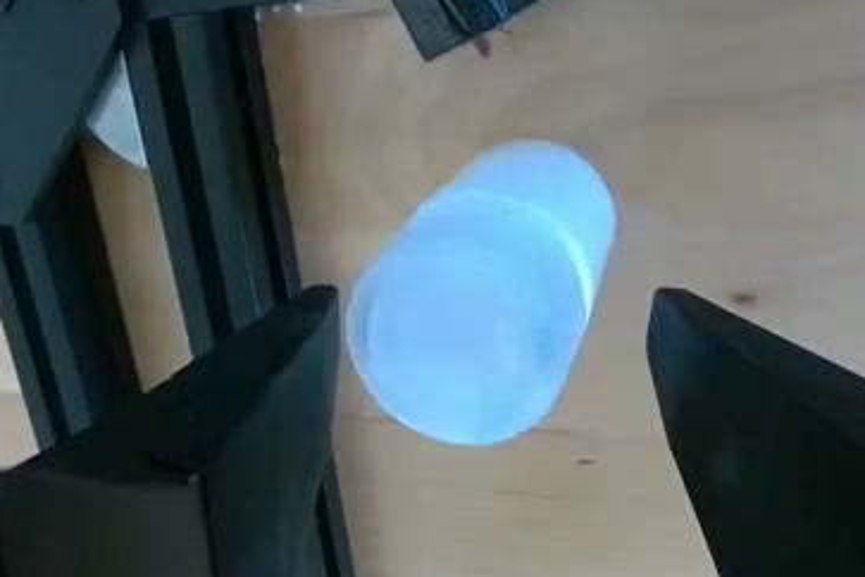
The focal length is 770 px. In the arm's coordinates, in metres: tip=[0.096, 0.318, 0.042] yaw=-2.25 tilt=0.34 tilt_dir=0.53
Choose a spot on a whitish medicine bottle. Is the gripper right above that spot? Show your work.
Whitish medicine bottle: at (475, 313)
Going straight down, the gripper lands at: (495, 334)
Offset right in the picture ≈ -0.003 m
Offset up in the picture ≈ 0.004 m
Picture right, in the arm's axes = (cos(yaw), sin(yaw)) = (cos(-2.25), sin(-2.25)) = (-0.628, -0.778)
Picture up, in the arm's axes = (-sin(yaw), cos(yaw)) = (0.778, -0.628)
Move = offset right × picture right + offset up × picture up = -0.003 × (-0.628, -0.778) + 0.004 × (0.778, -0.628) = (0.005, 0.000) m
Target = tip + move = (0.096, 0.318) + (0.005, 0.000) = (0.101, 0.318) m
Length of the move = √(0.005² + 0.000²) = 0.005 m
Lined up (within 0.02 m)? 0.005 < 0.02, so yes
